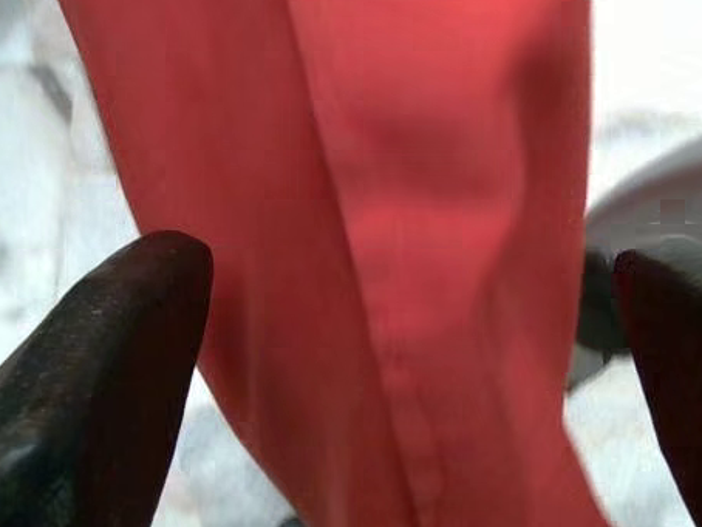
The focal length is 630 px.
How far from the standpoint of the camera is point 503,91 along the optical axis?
0.082 metres

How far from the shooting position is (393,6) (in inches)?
3.14

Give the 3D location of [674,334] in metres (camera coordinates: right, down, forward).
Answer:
(0.043, 0.009, 0.083)

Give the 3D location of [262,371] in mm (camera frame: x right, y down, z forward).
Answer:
(-16, 19, 110)

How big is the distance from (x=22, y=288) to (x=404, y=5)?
718mm

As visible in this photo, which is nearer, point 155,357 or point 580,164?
point 155,357

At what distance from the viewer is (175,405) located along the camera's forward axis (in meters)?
0.087

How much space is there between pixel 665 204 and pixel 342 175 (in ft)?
0.882

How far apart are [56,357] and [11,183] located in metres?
0.761

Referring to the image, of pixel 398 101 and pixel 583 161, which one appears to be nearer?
pixel 398 101

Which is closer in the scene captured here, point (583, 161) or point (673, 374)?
point (673, 374)

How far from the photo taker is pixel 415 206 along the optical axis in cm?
8.5

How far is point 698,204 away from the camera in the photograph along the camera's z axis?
11.25 inches

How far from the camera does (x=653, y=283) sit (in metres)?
0.086

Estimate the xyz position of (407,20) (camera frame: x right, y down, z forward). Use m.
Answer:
(0.007, -0.032, 0.080)

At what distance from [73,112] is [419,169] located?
0.777 meters

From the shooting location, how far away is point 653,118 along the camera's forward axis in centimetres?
82.6

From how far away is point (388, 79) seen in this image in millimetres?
80

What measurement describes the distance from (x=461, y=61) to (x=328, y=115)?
0.019 metres

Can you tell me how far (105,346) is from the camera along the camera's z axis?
0.065 m

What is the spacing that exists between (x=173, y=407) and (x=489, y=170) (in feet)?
0.175
